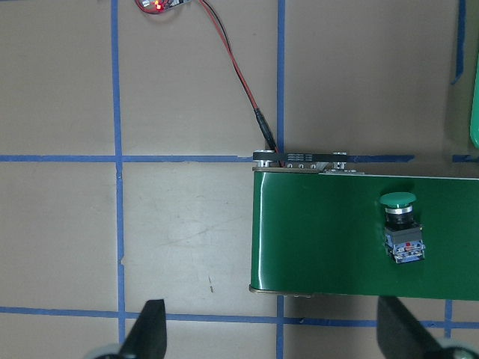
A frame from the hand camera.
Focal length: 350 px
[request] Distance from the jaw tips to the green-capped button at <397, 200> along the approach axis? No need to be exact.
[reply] roughly 256 mm
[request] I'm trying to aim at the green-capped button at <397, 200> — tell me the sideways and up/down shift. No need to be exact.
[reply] right by 170 mm, up by 6 mm
